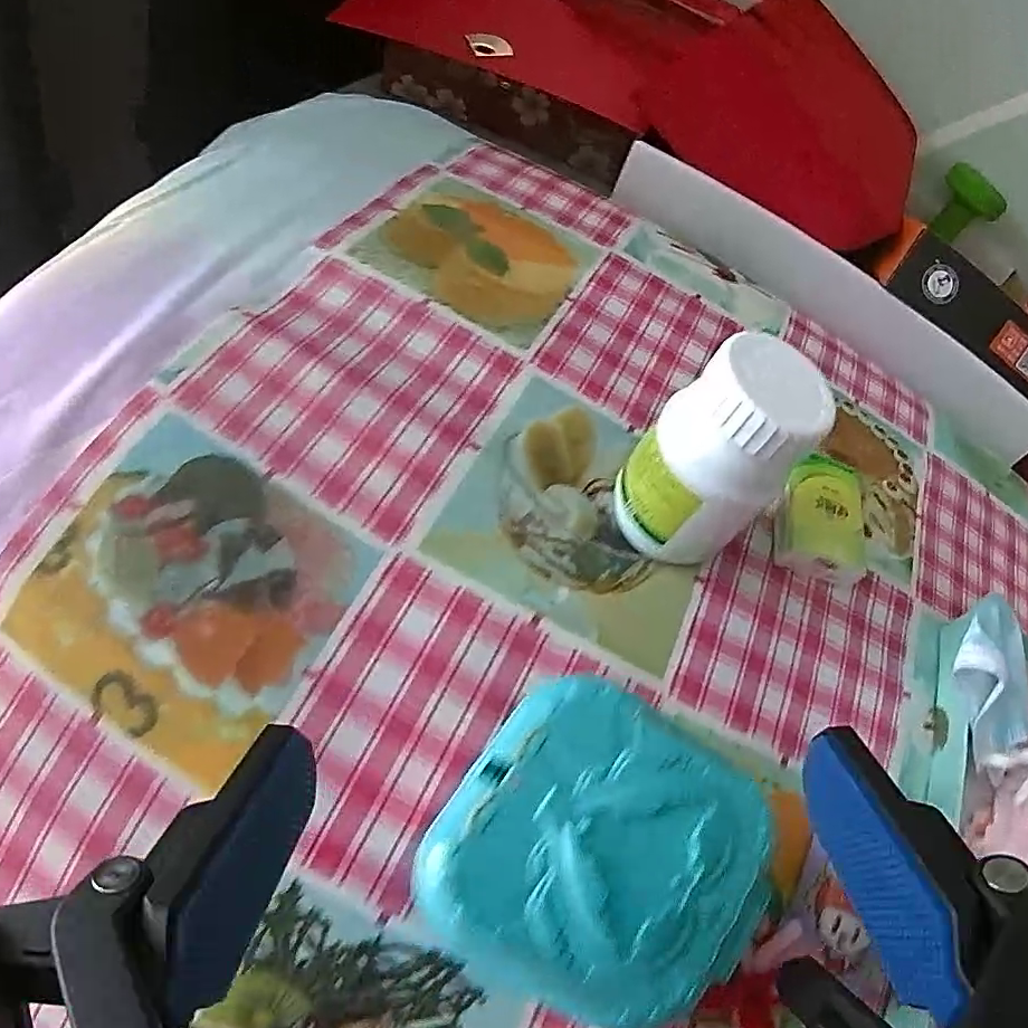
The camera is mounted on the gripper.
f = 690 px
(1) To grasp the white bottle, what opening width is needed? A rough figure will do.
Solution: Just about 6 cm.
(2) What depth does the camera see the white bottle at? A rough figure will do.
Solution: About 26 cm.
